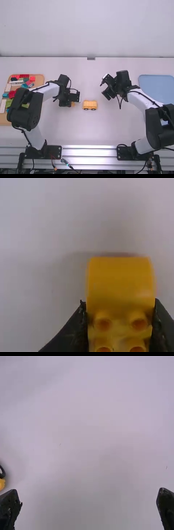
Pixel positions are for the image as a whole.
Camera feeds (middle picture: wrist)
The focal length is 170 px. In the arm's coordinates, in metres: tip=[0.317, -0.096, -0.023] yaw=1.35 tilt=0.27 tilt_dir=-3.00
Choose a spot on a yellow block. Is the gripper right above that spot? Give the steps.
Yellow block: pixel (120, 280)
Spot straight below the gripper: (111, 311)
Offset right in the picture ≈ 0.005 m
Offset up in the picture ≈ 0.024 m
Picture right, in the arm's axes = (cos(yaw), sin(yaw)) = (cos(1.35), sin(1.35)) = (0.219, 0.976)
Picture up, in the arm's axes = (-sin(yaw), cos(yaw)) = (-0.976, 0.219)
Move = offset right × picture right + offset up × picture up = 0.005 × (0.219, 0.976) + 0.024 × (-0.976, 0.219) = (-0.022, 0.010) m
Goal = tip + move = (0.317, -0.096) + (-0.022, 0.010) = (0.295, -0.086) m
Distance to move = √((-0.022)² + 0.010²) = 0.024 m
Lined up (within 0.02 m)? 0.024 ≥ 0.02, so no
